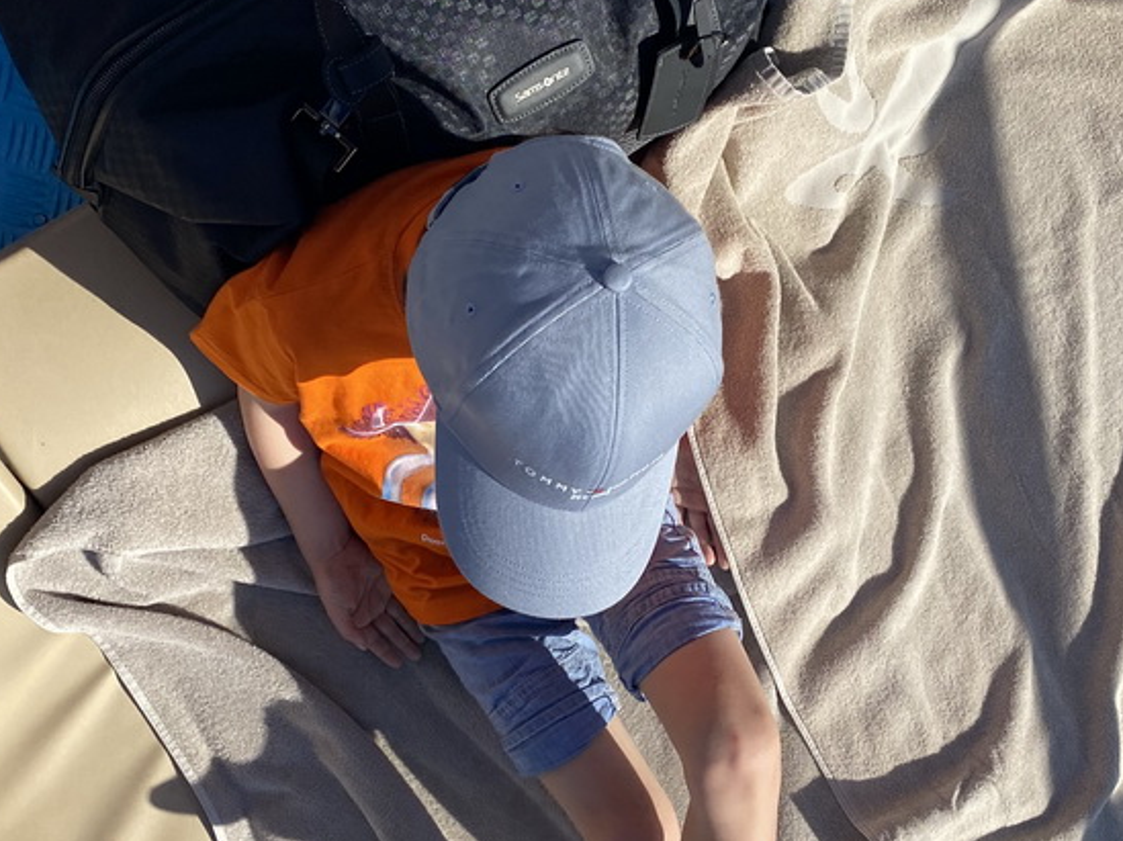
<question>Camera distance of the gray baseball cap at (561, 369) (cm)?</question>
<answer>94.9 cm</answer>
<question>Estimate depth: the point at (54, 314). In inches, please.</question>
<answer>47.3 in</answer>
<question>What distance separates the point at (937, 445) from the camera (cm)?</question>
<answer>129.6 cm</answer>
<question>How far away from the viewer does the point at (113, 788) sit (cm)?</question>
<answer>129.5 cm</answer>
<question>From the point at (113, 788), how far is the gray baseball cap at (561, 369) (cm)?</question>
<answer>53.1 cm</answer>
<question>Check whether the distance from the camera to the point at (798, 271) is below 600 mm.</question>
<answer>no</answer>
